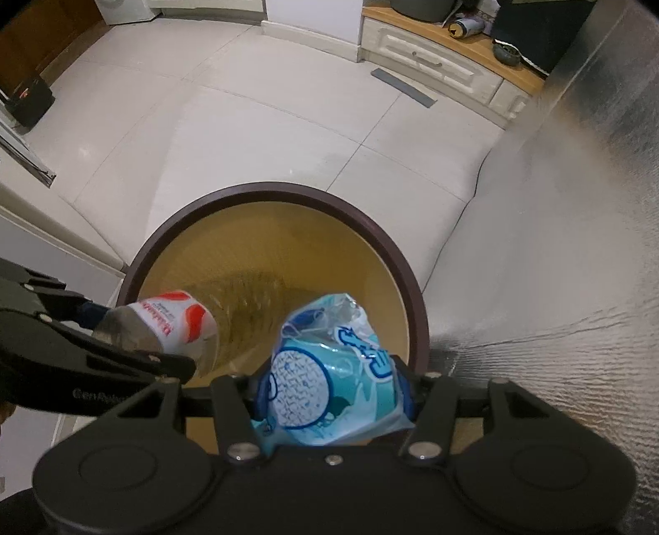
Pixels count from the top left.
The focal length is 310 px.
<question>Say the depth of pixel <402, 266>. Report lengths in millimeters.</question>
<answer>approx. 231 mm</answer>
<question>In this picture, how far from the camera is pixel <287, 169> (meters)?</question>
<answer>approx. 0.824 m</answer>
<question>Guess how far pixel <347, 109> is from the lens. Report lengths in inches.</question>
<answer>approx. 35.2 in</answer>
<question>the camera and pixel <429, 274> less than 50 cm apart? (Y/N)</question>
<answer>N</answer>
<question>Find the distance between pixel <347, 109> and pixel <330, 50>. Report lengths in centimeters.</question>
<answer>approx. 33.8 cm</answer>
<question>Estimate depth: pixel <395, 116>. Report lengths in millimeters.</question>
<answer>approx. 889 mm</answer>
